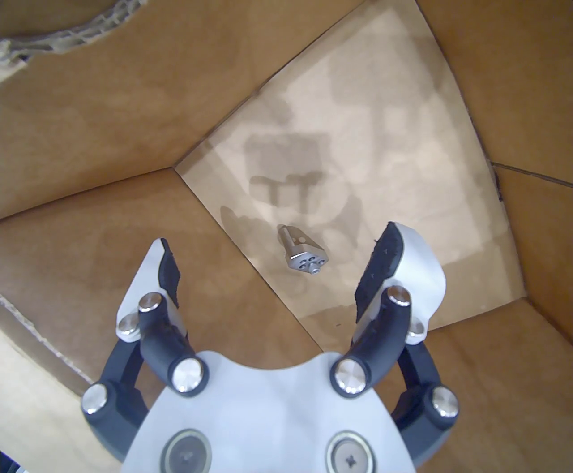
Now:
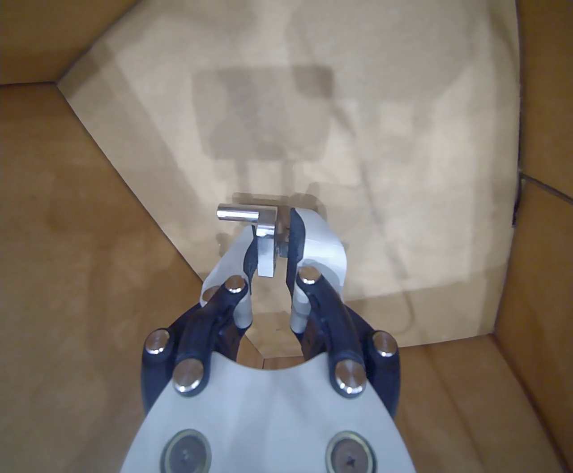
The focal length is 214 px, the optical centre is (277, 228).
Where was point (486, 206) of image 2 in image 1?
[473, 189]
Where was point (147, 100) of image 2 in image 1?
[234, 169]
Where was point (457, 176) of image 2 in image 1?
[443, 174]
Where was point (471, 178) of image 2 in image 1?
[453, 173]
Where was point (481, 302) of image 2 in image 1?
[502, 267]
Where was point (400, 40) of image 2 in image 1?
[380, 106]
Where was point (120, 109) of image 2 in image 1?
[217, 177]
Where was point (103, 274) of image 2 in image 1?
[219, 281]
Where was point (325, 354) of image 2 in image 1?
on the gripper
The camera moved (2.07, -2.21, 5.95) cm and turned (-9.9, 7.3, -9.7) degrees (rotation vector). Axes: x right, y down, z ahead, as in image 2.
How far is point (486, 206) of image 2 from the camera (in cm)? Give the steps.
Same point in image 1: (473, 189)
Lens distortion: too large to triangulate
Depth by eye: about 11.5 cm
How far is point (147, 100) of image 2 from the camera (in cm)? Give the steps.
Same point in image 1: (234, 169)
Lens distortion: small
With the camera's turn undone = (234, 169) rotated by (9.9, -7.3, 9.7) degrees = (216, 114)
Disparity in x = 216 - 147 = 69 px
Pixels from centre = 216 - 277 = -61 px
Depth = (focal length * move right - pixels from centre * move ahead) / disparity = (214 * 2.07 - (-61) * 5.95) / 69 = (442.98 - (-362.95)) / 69 = 805.93 / 69 = 11.7 cm
